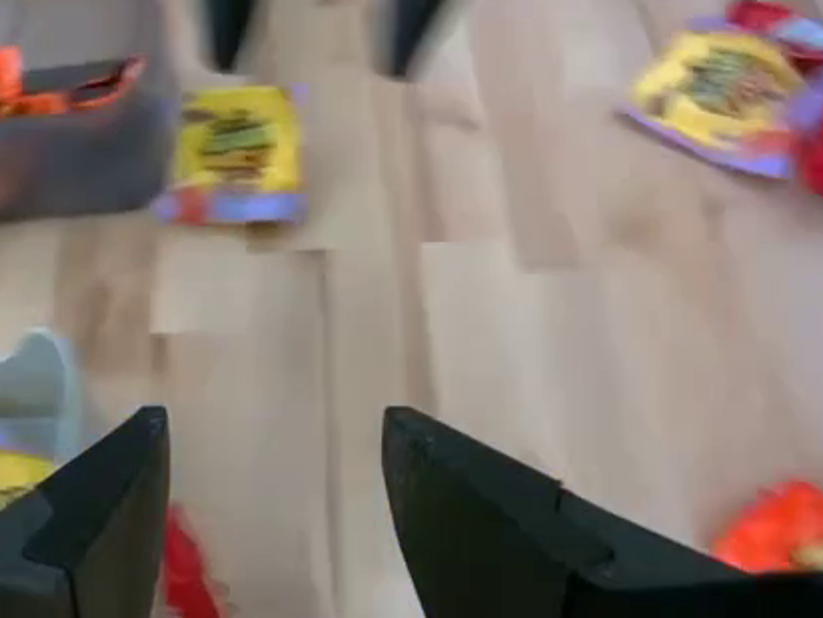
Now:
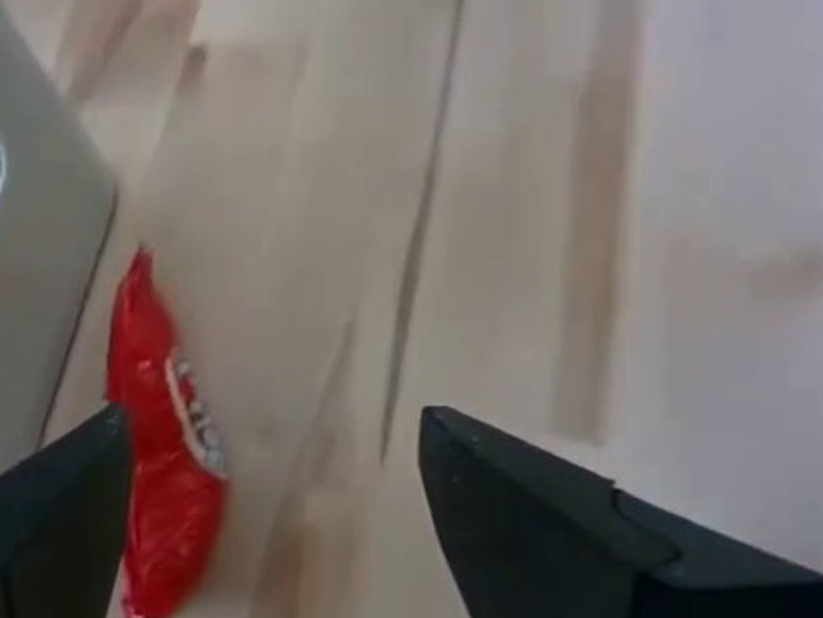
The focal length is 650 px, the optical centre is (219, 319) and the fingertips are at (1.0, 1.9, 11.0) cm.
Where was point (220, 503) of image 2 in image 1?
out of view
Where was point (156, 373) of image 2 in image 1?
[199, 586]
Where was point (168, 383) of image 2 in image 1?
[208, 589]
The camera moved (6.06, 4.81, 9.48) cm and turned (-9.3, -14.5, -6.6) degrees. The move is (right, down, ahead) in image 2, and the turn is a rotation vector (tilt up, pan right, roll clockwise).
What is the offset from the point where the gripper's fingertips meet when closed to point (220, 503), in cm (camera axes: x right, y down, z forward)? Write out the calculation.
In image 1: out of view, so can't triangulate
Estimated depth ≈ 15.1 cm
Right of the camera = (x - centre x) * depth / focal length = (220 - 219) * 15.1 / 650 = 0.0 cm
Down from the camera = (y - centre y) * depth / focal length = (503 - 319) * 15.1 / 650 = 4.3 cm
From the fingertips = (right, down, depth) - fingertips = (0.0, 4.3, 15.1) - (1.0, 1.9, 11.0) = (-1.0, 2.4, 4.1) cm
Is that point where the fingertips would close? no
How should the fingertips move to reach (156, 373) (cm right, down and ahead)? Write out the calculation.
In image 1: (199, 586)
Lens distortion: small
With the camera's turn undone = (199, 586) rotated by (9.3, 14.5, 6.6) degrees = (339, 478)
Parallax in x = 339 - 156 = 183 px
Pixels from centre = 339 - 219 = 120 px
Depth = (focal length * move right - pixels from centre * move ahead) / parallax = (650 * 6.06 - 120 * 9.48) / 183 = (3939 - 1137.6) / 183 = 2801.4 / 183 = 15.3 cm
Right of the camera = (x - centre x) * depth / focal length = (156 - 219) * 15.3 / 650 = -1.5 cm
Down from the camera = (y - centre y) * depth / focal length = (373 - 319) * 15.3 / 650 = 1.3 cm
From the fingertips = (right, down, depth) - fingertips = (-1.5, 1.3, 15.3) - (1.0, 1.9, 11.0) = (-2.5, -0.6, 4.3) cm
Is that point where the fingertips would close? no
